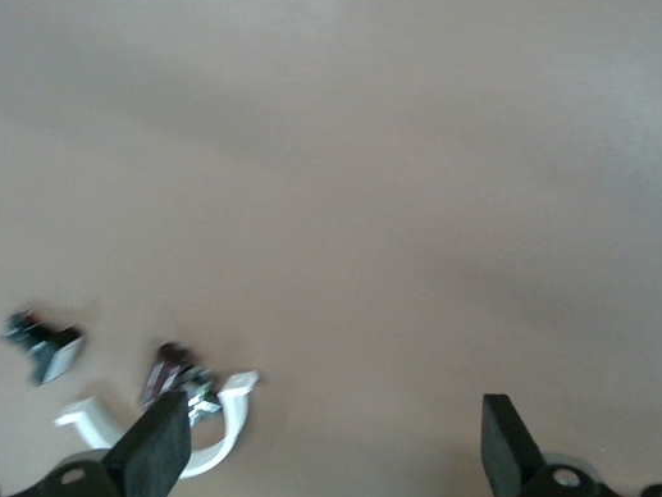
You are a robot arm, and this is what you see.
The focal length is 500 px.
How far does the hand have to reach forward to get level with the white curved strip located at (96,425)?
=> 30.0cm
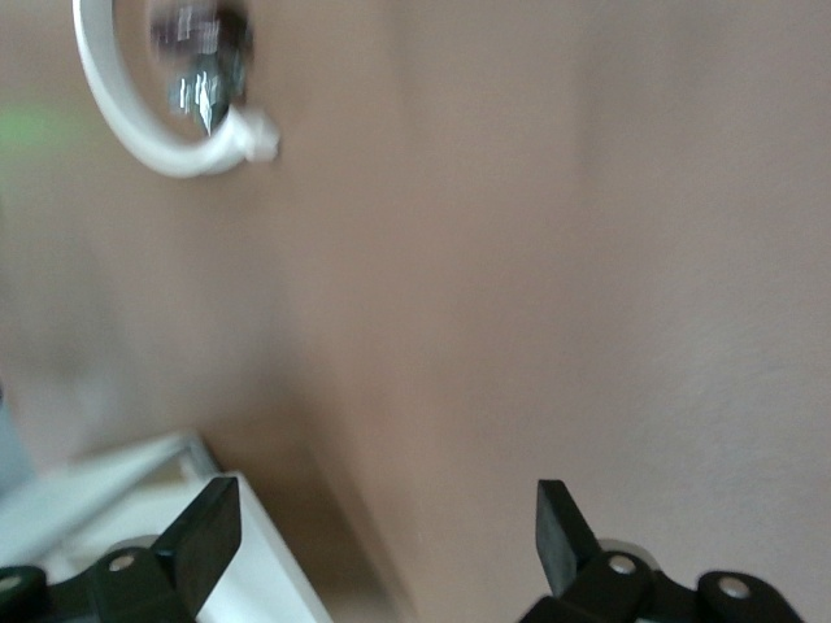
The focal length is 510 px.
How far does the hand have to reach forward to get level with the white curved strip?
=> 18.0cm
